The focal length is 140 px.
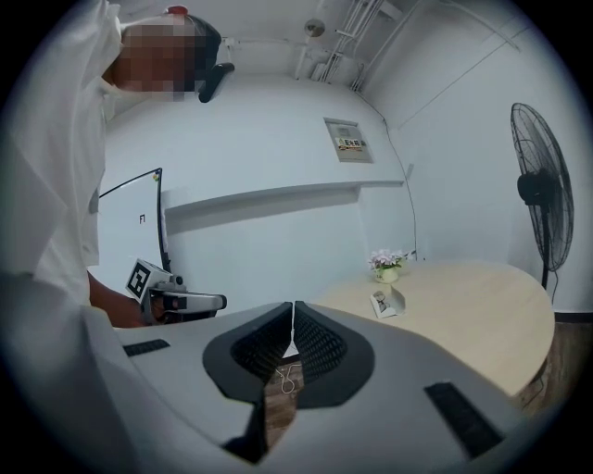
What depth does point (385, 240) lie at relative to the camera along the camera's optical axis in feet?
4.155

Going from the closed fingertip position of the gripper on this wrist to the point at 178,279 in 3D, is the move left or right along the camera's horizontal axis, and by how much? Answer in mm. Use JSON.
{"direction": "left", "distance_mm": 230}

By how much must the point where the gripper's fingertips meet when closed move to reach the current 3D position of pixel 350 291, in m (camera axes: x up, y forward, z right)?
(-0.258, 0.596, 0.295)

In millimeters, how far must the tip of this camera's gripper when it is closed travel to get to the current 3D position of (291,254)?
1034

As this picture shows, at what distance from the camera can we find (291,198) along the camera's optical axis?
3.910ft

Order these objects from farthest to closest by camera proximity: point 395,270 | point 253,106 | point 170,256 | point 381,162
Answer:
1. point 381,162
2. point 253,106
3. point 170,256
4. point 395,270

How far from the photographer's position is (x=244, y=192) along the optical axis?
938 millimetres

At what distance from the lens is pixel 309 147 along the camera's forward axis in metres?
1.111

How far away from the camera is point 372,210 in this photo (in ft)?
4.133

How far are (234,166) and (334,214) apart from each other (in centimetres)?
94.5

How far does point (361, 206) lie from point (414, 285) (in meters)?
0.933

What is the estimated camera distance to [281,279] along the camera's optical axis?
3.575 feet

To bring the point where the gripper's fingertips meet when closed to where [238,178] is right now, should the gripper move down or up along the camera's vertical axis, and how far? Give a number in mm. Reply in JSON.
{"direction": "up", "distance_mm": 465}

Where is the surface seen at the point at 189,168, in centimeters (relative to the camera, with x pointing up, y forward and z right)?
(51.2, 86.2, -83.7)

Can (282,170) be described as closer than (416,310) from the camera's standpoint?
No

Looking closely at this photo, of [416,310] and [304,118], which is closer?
[416,310]

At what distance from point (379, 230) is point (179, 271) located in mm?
1818

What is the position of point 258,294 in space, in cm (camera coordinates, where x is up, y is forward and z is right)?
(-48.2, 103.3, -31.4)

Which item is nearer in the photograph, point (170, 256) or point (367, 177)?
point (170, 256)

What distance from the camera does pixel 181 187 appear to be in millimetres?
835

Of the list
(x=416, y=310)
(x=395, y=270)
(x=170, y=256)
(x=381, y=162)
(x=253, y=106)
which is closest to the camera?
(x=416, y=310)

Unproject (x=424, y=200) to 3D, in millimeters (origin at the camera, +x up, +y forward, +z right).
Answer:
(382, 1236, 1437)

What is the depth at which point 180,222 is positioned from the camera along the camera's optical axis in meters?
0.942

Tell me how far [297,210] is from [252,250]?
0.504m

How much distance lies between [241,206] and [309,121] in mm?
1061

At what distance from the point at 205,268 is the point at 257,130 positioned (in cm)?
123.4

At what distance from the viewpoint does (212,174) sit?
0.900 metres
